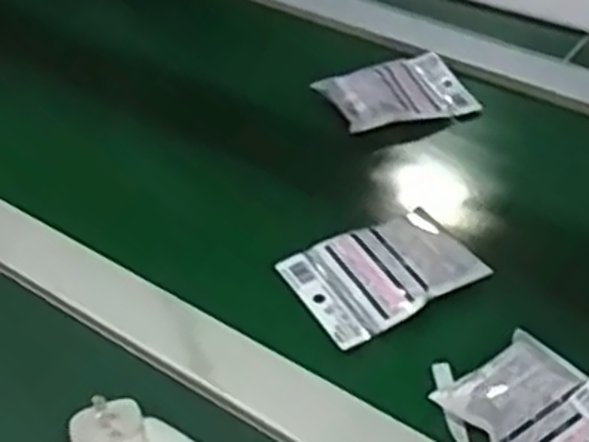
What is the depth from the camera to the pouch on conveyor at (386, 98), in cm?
85.9
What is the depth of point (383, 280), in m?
0.669
